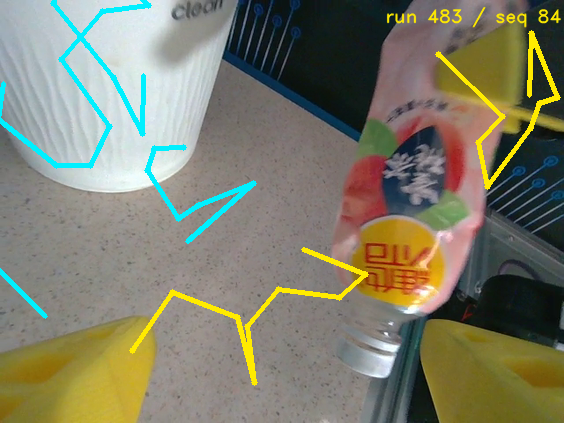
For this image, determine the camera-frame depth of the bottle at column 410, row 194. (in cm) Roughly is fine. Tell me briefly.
Roughly 16 cm from the viewpoint.
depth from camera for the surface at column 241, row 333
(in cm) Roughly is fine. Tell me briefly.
That's 36 cm.
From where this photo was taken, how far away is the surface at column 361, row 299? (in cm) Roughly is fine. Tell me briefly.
Close to 16 cm.
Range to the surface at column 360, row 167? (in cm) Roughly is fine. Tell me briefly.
Looks like 18 cm.
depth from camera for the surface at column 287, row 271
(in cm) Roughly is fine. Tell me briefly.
It's about 42 cm away.
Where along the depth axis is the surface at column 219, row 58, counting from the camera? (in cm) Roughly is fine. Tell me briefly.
Somewhere near 35 cm.
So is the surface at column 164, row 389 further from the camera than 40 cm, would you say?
nope
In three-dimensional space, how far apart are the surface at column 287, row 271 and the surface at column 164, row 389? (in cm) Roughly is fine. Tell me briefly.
approx 18 cm
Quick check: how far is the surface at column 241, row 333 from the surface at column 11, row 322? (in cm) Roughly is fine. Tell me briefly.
The distance is about 21 cm.
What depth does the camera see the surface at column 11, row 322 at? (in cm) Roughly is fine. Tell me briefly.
That's 30 cm.
